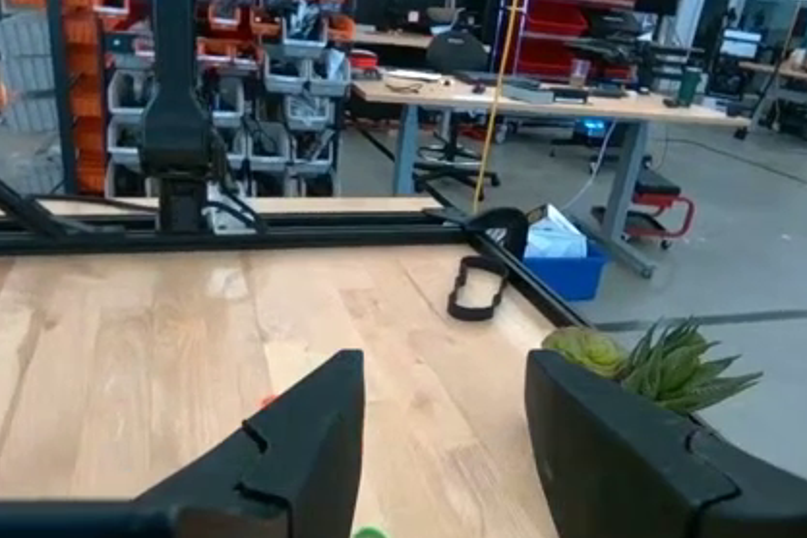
- sensor-to-plant at pixel (664, 372) distance (inches): 16.3
- hand lateral shift for the plant at pixel (664, 372) (inches; positive means right): 6.9
